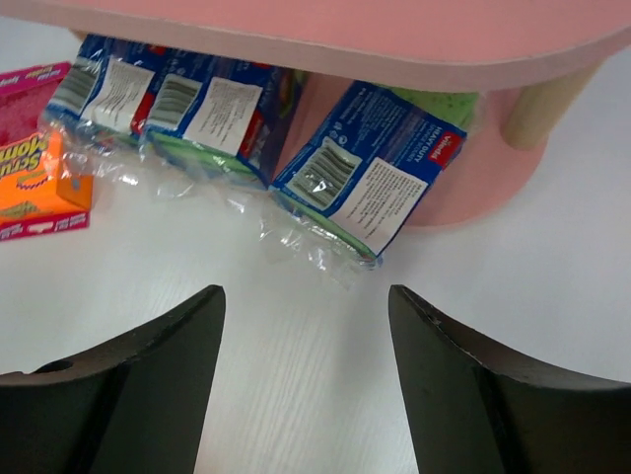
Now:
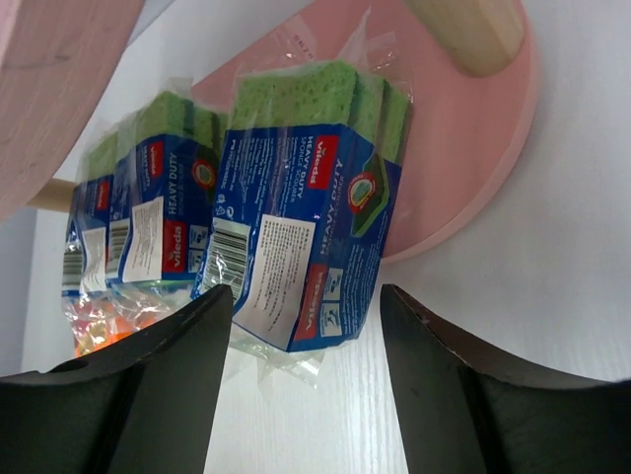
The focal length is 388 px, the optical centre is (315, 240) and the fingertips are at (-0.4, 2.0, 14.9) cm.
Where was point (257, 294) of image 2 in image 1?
[352, 210]
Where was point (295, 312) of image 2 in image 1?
[389, 234]
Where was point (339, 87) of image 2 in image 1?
[470, 108]
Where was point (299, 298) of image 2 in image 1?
[396, 226]
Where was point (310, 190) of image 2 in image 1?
[429, 161]
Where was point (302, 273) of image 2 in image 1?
[405, 211]
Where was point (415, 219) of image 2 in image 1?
[436, 209]
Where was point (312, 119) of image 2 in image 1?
[443, 116]
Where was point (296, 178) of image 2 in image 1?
[416, 147]
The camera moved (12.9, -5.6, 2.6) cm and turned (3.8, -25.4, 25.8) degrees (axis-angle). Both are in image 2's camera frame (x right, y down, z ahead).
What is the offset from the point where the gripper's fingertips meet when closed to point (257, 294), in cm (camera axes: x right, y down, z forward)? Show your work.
In image 1: (352, 210)
Lens distortion: small
With the camera's turn undone = (352, 210) rotated by (-3.8, 25.4, -25.8) degrees = (525, 176)
Disparity in x = 525 − 257 = 268 px
Pixels from centre = 525 − 315 = 210 px
Depth = (focal length × move right − pixels from centre × move ahead) / disparity = (388 × 12.9 − 210 × 2.6) / 268 = (5005.2 − 546) / 268 = 4459.2 / 268 = 16.6 cm
Right of the camera = (x − centre x) × depth / focal length = (257 − 315) × 16.6 / 388 = -2.5 cm
Down from the camera = (y − centre y) × depth / focal length = (294 − 240) × 16.6 / 388 = 2.3 cm
From the fingertips = (right, down, depth) − fingertips = (-2.5, 2.3, 16.6) − (-0.4, 2.0, 14.9) = (-2.1, 0.3, 1.7) cm
If I closed now, would that point be between the fingertips? maybe
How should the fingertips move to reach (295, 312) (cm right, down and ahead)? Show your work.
In image 1: (389, 234)
Lens distortion: small
With the camera's turn undone = (389, 234) rotated by (-3.8, 25.4, -25.8) degrees = (585, 179)
Disparity in x = 585 − 295 = 290 px
Pixels from centre = 585 − 315 = 270 px
Depth = (focal length × move right − pixels from centre × move ahead) / disparity = (388 × 12.9 − 270 × 2.6) / 290 = (5005.2 − 702) / 290 = 4303.2 / 290 = 14.8 cm
Right of the camera = (x − centre x) × depth / focal length = (295 − 315) × 14.8 / 388 = -0.8 cm
Down from the camera = (y − centre y) × depth / focal length = (312 − 240) × 14.8 / 388 = 2.7 cm
From the fingertips = (right, down, depth) − fingertips = (-0.8, 2.7, 14.8) − (-0.4, 2.0, 14.9) = (-0.4, 0.7, -0.1) cm
If I closed now, would that point be between the fingertips? yes
